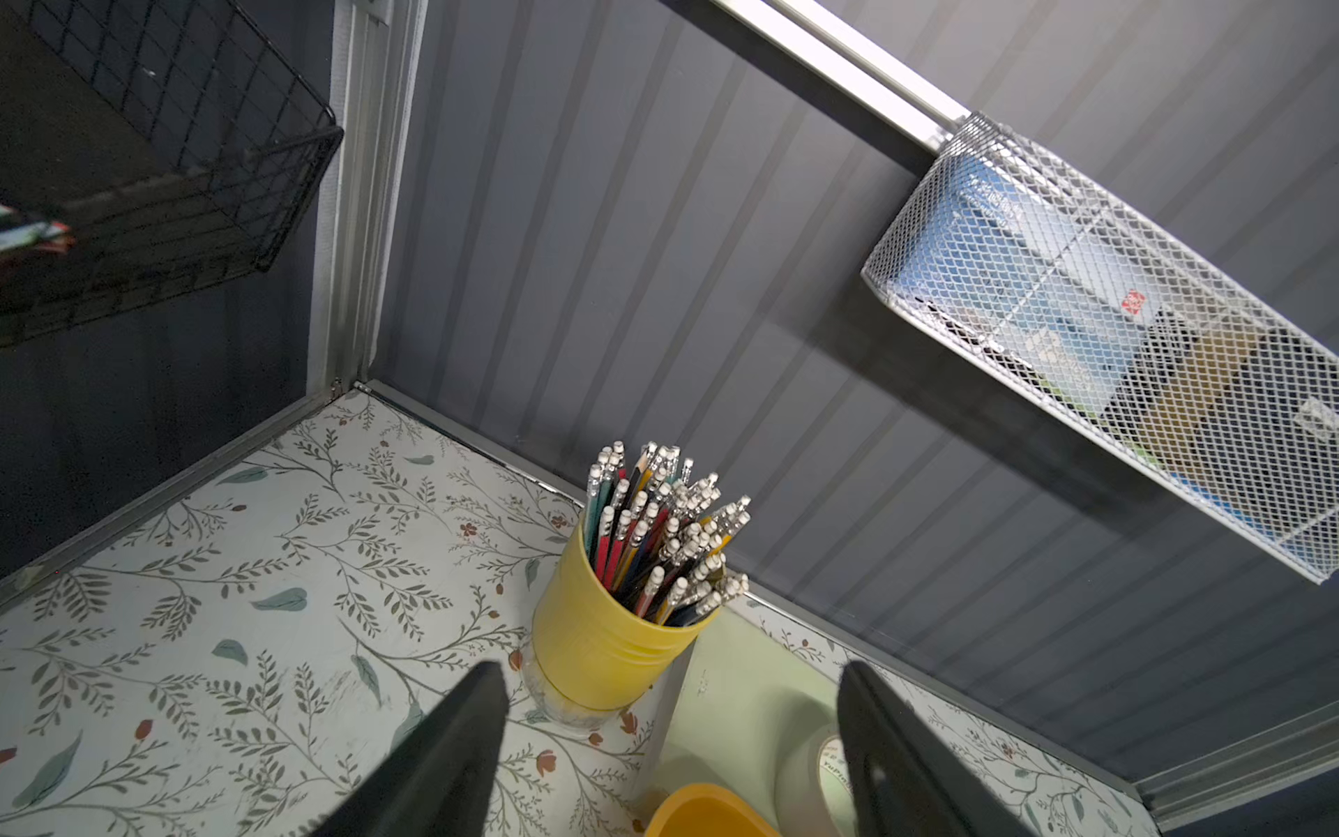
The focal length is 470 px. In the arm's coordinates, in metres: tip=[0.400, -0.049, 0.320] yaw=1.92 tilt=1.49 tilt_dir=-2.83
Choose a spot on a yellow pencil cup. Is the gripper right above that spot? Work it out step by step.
Yellow pencil cup: pixel (609, 644)
Where the gripper would land: below the image
Offset right in the image ~ 0.052 m
Offset up in the image ~ 0.127 m
Image right, in the arm's axes = (cos(yaw), sin(yaw)) = (cos(1.92), sin(1.92)) = (-0.342, 0.940)
Image up, in the arm's axes = (-sin(yaw), cos(yaw)) = (-0.940, -0.342)
Move = offset right * image right + offset up * image up = 0.052 * (-0.342, 0.940) + 0.127 * (-0.940, -0.342) = (-0.137, 0.005) m
New position = tip + move = (0.400, -0.049) + (-0.137, 0.005) = (0.263, -0.044) m
Distance to move = sqrt((-0.137)**2 + 0.005**2) = 0.137 m
Lined up (within 0.02 m)? 0.137 >= 0.02, so no
